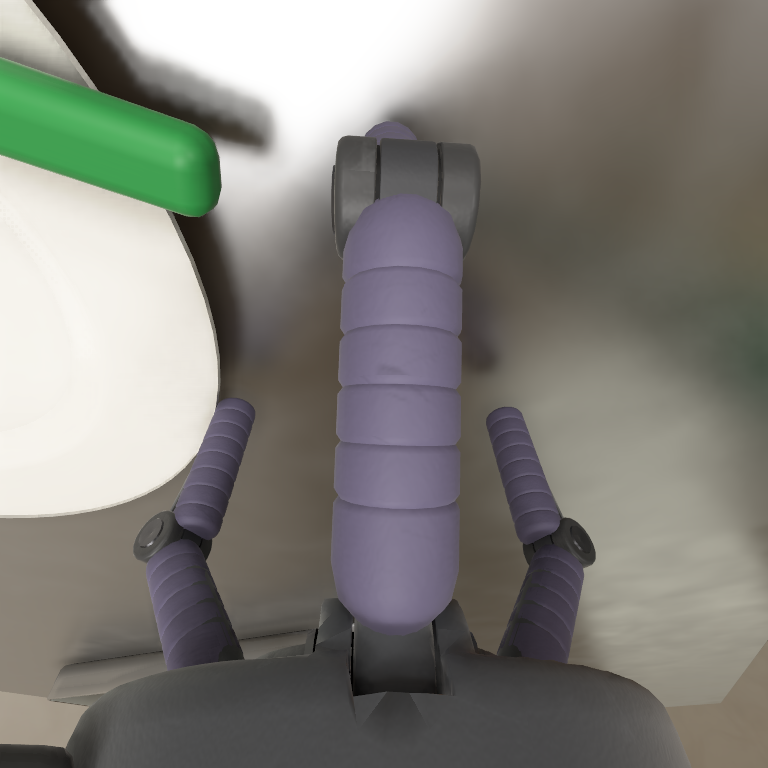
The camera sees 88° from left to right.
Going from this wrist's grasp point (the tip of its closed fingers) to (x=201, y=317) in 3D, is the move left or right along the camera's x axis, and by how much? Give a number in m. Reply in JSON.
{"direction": "left", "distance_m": 0.051}

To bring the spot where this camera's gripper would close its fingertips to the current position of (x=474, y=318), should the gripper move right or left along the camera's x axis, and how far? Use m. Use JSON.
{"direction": "right", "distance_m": 0.034}

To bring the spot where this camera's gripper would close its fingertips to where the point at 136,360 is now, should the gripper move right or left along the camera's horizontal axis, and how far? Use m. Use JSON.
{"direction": "left", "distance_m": 0.078}

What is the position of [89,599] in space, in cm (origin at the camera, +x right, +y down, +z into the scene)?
(-24.5, 17.9, 33.1)

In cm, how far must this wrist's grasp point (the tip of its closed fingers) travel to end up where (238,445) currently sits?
5.5

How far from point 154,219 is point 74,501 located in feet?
0.53

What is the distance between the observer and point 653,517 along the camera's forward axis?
0.24 meters

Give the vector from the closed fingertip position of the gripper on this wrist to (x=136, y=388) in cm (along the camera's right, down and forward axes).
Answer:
(-8.4, 1.2, 0.8)

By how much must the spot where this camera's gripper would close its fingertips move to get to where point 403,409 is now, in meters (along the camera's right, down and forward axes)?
(0.004, 0.013, -0.092)

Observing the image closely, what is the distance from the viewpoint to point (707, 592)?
1.121ft

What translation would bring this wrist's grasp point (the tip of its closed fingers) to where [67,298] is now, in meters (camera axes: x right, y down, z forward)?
(-0.092, -0.015, -0.012)

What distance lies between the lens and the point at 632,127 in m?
0.10

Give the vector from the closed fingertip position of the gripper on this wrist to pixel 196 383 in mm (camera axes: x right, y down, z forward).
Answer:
(-62, 10, 5)

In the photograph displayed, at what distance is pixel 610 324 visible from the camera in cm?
14.0

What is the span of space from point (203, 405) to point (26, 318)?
6.0 cm

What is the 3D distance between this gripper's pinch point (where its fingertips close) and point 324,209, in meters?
0.04

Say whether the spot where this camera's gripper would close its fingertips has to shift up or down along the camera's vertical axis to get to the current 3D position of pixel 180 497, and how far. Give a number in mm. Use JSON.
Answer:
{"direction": "down", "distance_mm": 44}

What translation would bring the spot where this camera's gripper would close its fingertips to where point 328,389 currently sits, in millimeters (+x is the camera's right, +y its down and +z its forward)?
(-20, 13, 30)

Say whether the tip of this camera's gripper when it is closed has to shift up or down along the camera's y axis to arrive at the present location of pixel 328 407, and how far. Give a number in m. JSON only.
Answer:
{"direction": "down", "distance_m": 0.021}

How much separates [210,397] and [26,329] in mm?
62
